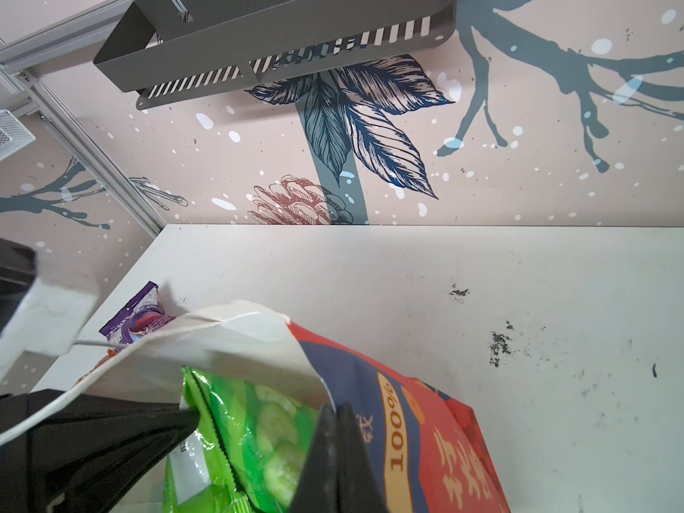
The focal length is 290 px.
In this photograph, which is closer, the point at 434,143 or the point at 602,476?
the point at 602,476

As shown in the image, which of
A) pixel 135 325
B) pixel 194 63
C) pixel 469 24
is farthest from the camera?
pixel 135 325

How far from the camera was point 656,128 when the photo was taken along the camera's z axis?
0.37 metres

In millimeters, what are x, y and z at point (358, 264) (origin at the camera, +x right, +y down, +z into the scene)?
(31, 15, 547)

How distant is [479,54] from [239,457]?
0.48 metres

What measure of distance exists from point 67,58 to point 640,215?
1.02 meters

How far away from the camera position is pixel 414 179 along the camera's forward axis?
526 millimetres

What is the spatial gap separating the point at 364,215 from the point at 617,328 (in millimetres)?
422

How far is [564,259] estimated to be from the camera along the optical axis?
0.45 m

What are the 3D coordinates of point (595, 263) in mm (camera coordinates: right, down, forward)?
(377, 10, 434)

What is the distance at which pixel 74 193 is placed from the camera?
0.66m

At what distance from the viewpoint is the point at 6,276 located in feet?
0.30

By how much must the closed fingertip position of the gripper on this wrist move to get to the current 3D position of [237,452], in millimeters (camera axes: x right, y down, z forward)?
(-67, 72, 96)

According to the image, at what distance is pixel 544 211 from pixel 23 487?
0.63 meters

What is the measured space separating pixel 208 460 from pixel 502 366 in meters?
0.35

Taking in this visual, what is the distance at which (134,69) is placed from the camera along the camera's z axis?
1.045 ft

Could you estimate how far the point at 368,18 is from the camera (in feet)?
0.76

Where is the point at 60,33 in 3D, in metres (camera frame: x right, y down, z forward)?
(-0.446, -0.330, 0.442)

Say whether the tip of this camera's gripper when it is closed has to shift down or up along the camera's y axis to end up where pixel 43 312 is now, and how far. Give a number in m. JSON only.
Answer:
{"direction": "up", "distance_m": 0.030}

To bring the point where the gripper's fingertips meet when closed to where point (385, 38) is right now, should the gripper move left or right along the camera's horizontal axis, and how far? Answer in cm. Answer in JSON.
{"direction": "right", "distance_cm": 4.2}

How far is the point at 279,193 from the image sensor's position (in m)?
0.64

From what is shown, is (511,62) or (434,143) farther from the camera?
(434,143)

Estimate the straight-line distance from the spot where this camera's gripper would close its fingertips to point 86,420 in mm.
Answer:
140

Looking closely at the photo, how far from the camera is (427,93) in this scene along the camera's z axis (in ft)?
1.38

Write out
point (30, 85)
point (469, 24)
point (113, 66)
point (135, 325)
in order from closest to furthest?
point (113, 66), point (469, 24), point (135, 325), point (30, 85)

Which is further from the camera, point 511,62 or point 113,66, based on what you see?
point 511,62

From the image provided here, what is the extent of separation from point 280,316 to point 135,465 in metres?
0.12
